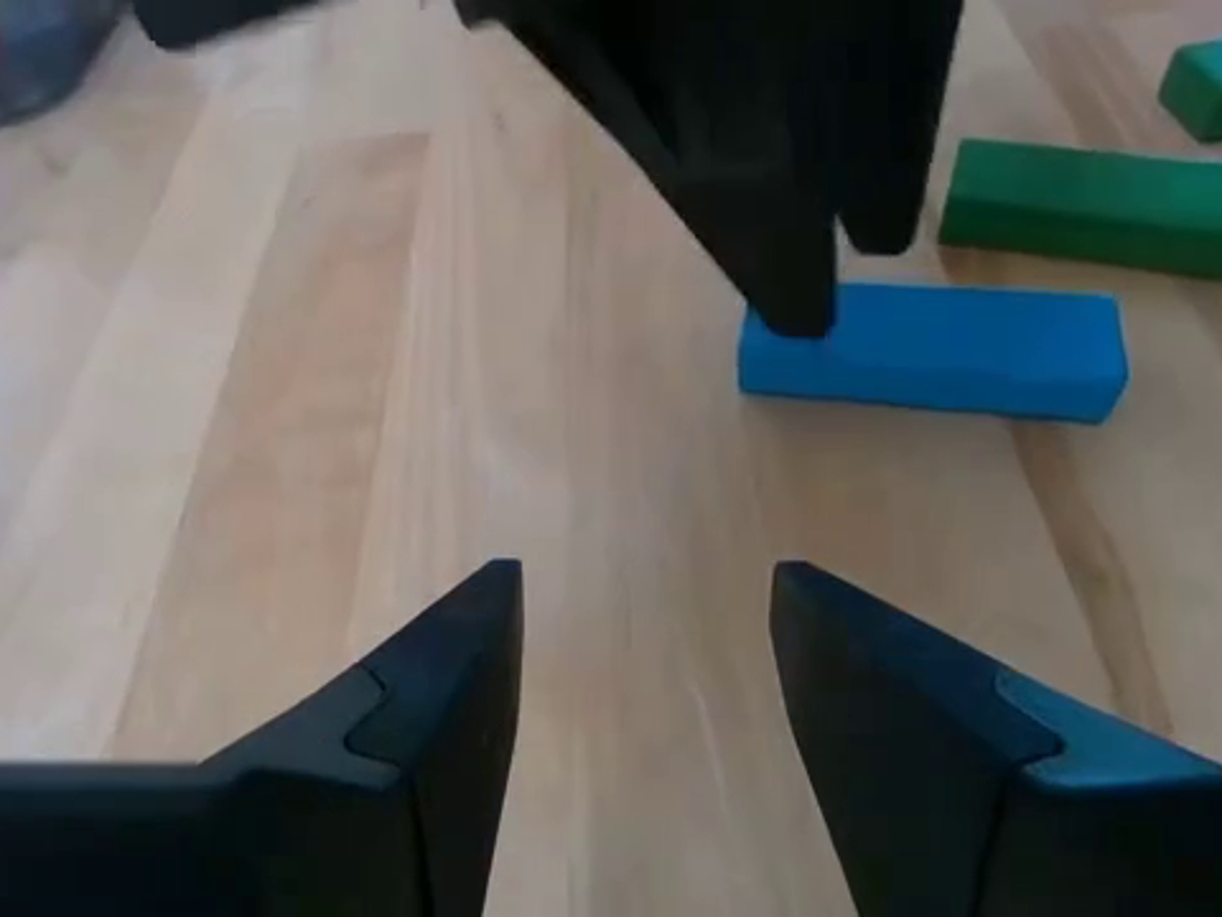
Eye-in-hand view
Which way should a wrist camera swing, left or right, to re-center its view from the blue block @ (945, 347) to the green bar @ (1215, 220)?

right

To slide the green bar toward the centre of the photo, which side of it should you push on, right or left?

right

